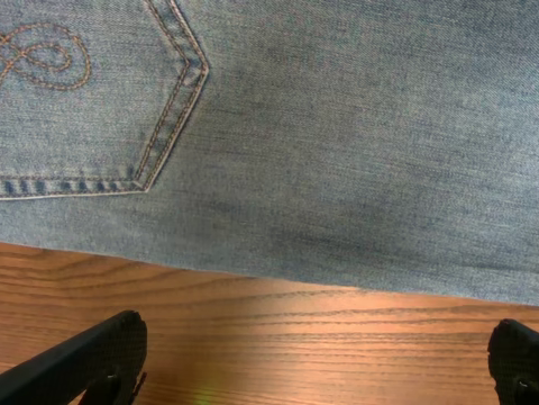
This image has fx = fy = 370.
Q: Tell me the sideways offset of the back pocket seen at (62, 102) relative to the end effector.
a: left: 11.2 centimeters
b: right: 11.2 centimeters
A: a: left: 11.2 centimeters
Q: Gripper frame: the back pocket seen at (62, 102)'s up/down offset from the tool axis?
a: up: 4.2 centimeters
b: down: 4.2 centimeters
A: a: up: 4.2 centimeters
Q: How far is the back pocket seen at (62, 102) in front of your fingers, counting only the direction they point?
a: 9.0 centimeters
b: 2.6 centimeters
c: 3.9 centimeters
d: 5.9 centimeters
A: a: 9.0 centimeters
